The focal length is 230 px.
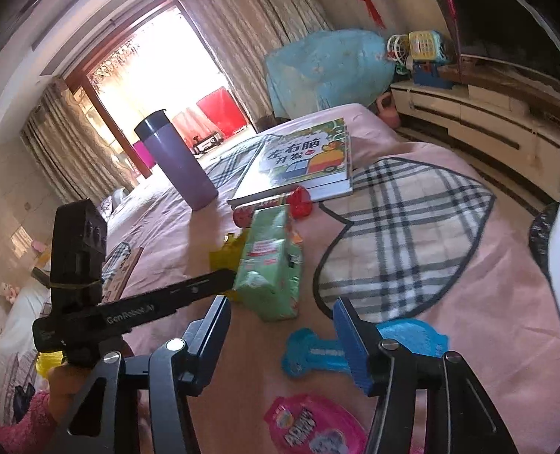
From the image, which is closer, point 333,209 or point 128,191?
point 333,209

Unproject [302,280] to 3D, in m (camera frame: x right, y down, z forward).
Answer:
(0.017, 0.041, 0.172)

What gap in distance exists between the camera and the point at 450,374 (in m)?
0.05

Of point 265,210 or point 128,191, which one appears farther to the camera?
point 128,191

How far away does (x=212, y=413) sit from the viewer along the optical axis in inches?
4.54

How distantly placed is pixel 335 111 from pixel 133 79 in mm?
2893

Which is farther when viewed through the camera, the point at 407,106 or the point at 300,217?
the point at 407,106

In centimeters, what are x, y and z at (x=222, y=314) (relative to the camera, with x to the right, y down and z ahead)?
(-2.6, 3.9, 9.6)

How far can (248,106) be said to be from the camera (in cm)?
182.2

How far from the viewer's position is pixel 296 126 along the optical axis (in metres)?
0.42

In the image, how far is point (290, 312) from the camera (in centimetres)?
14.6

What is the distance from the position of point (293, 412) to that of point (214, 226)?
0.24 m

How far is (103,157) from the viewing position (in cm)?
159.0

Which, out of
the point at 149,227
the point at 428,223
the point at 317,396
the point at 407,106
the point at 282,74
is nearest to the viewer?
the point at 317,396

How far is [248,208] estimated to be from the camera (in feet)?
0.80

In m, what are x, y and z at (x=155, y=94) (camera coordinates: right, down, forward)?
(-1.496, -1.643, 2.158)

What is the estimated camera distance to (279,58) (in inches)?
55.19

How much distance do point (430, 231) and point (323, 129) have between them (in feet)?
0.75

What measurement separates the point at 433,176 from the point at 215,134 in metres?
3.19

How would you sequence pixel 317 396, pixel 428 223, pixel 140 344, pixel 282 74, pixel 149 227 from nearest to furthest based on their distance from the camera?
pixel 317 396
pixel 428 223
pixel 140 344
pixel 149 227
pixel 282 74

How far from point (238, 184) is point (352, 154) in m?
0.15

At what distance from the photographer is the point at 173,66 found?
1.98 meters

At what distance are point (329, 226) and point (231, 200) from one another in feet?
0.41
